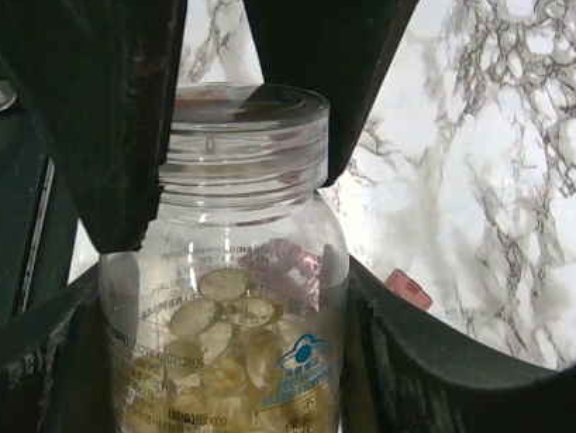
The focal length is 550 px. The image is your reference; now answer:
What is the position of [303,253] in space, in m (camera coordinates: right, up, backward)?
(0.003, -0.006, -0.099)

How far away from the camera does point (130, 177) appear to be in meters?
0.078

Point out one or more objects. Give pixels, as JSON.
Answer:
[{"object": "clear bottle", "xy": [234, 154]}]

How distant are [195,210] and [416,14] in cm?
43.3

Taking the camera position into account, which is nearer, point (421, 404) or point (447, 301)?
point (421, 404)

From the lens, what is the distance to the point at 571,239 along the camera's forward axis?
387 millimetres

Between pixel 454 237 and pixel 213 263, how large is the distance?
0.323m

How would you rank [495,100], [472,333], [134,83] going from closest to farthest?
[134,83] < [472,333] < [495,100]

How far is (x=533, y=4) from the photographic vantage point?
1.539ft

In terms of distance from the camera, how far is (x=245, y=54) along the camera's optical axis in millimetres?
457

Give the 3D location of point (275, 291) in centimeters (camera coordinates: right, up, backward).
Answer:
(-0.2, -1.3, -9.5)

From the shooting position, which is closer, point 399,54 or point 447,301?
point 447,301

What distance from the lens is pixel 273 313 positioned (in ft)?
0.312

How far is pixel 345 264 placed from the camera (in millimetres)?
113

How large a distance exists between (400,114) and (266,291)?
0.358 m

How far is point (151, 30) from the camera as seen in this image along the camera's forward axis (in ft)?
0.212

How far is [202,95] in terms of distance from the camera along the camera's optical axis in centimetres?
10.3
